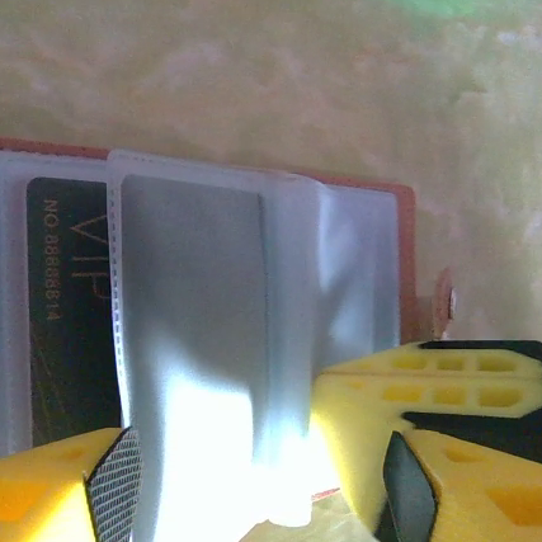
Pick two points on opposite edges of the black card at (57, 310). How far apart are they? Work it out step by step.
Real size ≈ 1.7 cm
Edge pixels: (28, 311), (110, 309)
Size in pixels = √((110 − 28)² + (311 − 309)²) = 82 px
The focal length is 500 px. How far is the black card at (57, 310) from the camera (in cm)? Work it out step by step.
Depth = focal length × real size ÷ size in pixels = 500 × 1.7 ÷ 82 = 10.4 cm
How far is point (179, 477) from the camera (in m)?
0.116
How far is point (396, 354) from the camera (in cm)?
15.1
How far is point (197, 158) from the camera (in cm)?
13.8
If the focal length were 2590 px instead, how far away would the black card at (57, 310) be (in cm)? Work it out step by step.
Depth = focal length × real size ÷ size in pixels = 2590 × 1.7 ÷ 82 = 53.7 cm
